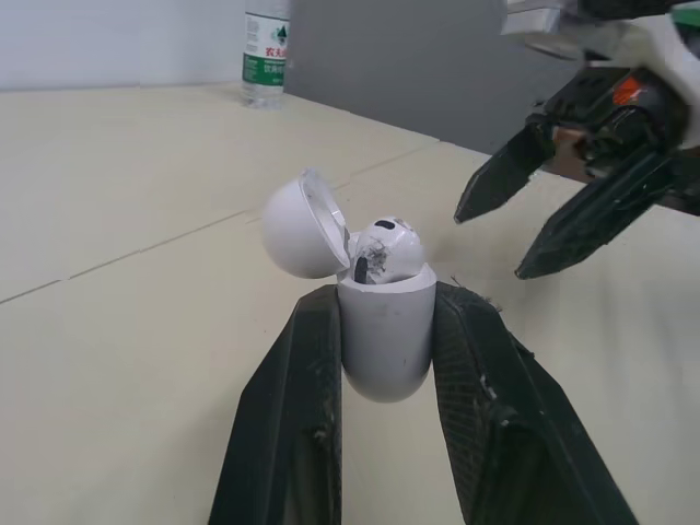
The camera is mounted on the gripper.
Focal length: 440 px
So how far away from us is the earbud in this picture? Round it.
3 in
